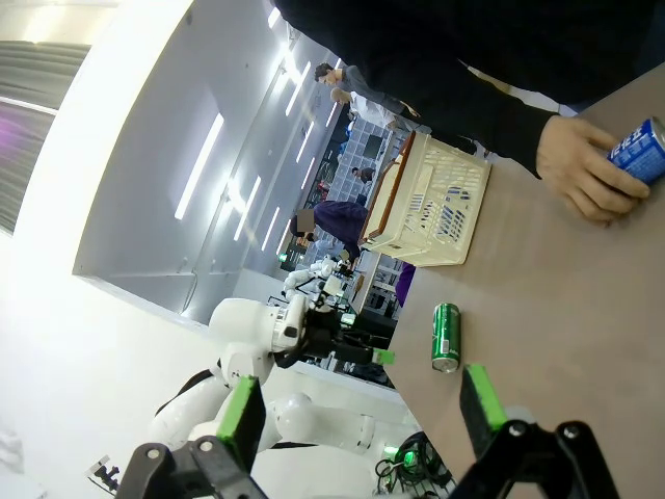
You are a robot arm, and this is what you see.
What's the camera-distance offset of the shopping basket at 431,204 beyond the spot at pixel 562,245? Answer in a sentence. The range offset of the shopping basket at 431,204 beyond the spot at pixel 562,245 is 0.28 m.
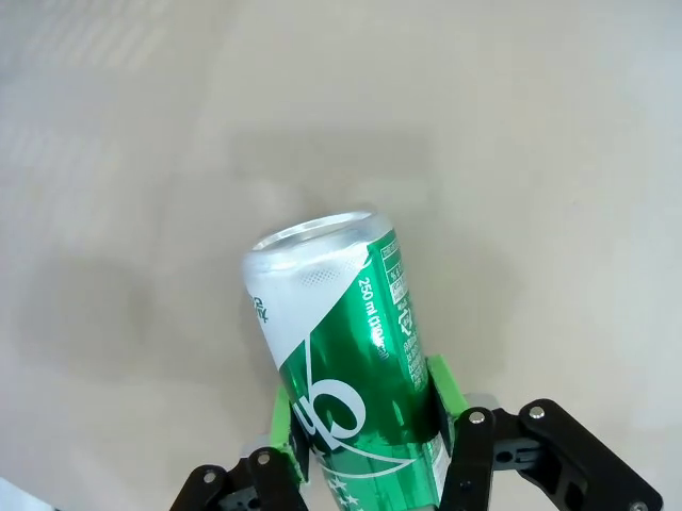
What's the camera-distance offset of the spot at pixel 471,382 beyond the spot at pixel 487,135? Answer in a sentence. The range offset of the spot at pixel 471,382 beyond the spot at pixel 487,135 is 0.03 m.
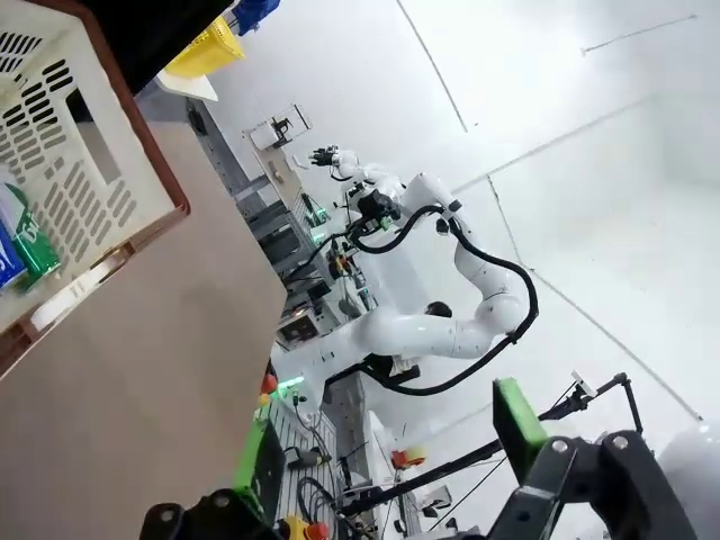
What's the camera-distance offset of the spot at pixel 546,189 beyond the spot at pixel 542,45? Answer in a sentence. The range offset of the spot at pixel 546,189 beyond the spot at pixel 542,45 is 0.83 m.
